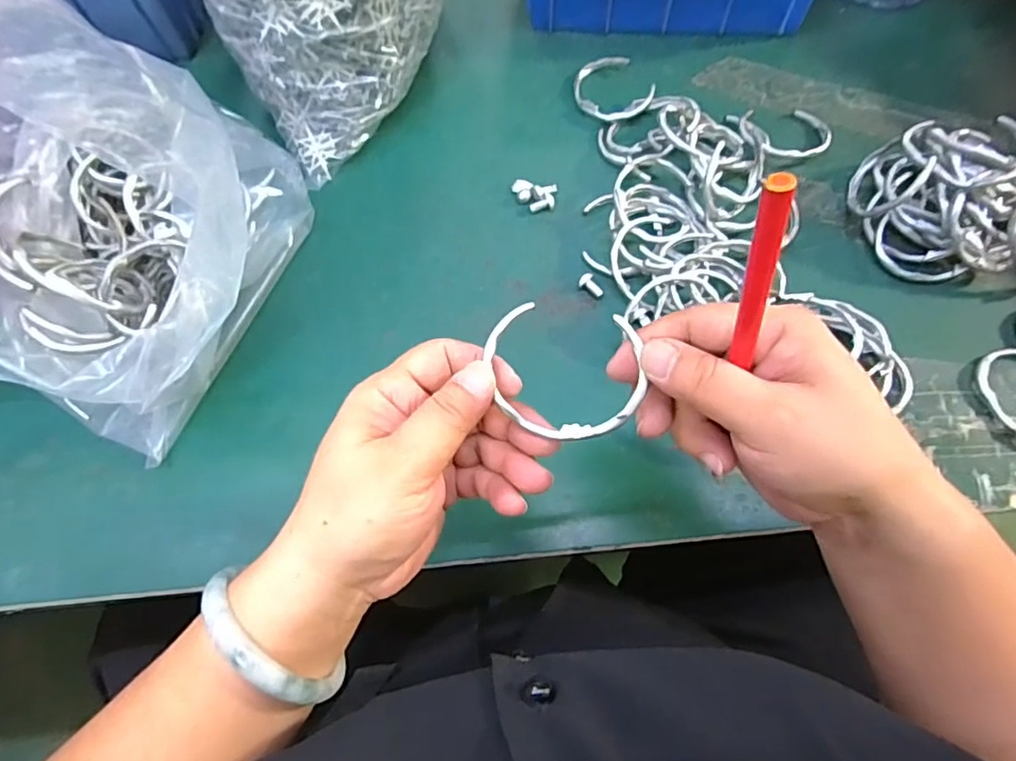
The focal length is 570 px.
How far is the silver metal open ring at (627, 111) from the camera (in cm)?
44.5
